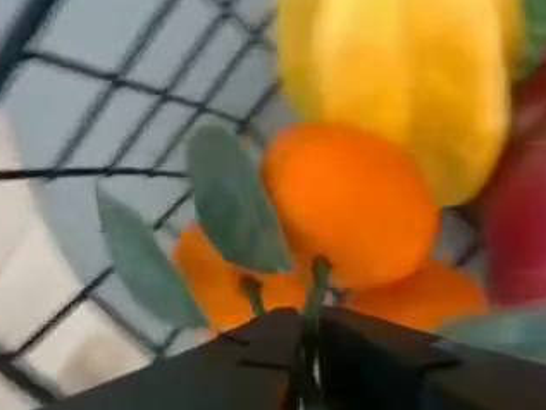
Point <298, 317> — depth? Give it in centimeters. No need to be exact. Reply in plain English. It's 10 centimetres away.
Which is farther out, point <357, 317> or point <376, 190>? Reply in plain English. Probably point <376, 190>.
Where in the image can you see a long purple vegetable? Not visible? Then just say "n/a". n/a
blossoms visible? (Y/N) N
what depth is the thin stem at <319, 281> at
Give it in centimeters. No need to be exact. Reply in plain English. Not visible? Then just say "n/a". The depth is 14 centimetres.
